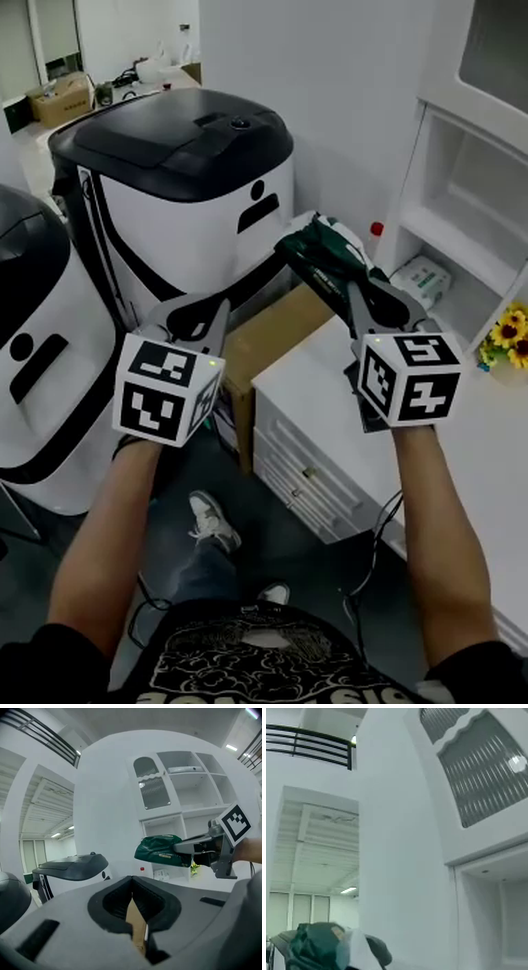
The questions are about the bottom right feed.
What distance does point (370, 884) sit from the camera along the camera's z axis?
3.964ft

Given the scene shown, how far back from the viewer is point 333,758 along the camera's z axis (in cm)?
218.0

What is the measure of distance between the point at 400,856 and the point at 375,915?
43.8 centimetres

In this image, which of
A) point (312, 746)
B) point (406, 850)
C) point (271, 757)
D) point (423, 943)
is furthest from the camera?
point (312, 746)

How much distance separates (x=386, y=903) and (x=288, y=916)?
15.452 feet

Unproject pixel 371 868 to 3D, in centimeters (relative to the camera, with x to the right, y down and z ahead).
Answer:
(-18.8, 22.3, 124.9)

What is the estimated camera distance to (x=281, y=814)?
1928 millimetres

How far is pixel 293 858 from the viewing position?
2.930 meters

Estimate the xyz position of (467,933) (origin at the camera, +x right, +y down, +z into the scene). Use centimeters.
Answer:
(16.0, 17.9, 31.3)

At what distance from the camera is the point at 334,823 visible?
7.965 feet

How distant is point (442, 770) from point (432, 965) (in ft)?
2.243

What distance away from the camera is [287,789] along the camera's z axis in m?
1.392

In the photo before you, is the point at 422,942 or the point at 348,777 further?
the point at 348,777

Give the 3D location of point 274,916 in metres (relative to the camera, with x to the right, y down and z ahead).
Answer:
(-3.670, 2.218, 3.602)

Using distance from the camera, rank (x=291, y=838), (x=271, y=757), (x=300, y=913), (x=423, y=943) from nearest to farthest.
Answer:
(x=423, y=943) < (x=271, y=757) < (x=291, y=838) < (x=300, y=913)

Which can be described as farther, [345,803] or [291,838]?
[291,838]

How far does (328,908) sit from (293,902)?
120.3 cm

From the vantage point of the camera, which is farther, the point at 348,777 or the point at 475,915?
the point at 348,777

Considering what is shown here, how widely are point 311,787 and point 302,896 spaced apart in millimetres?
4269

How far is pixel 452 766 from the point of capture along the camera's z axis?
0.440m

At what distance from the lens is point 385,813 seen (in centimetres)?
124.0

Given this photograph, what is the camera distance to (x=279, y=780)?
1.344 metres

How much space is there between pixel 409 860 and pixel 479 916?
561 mm
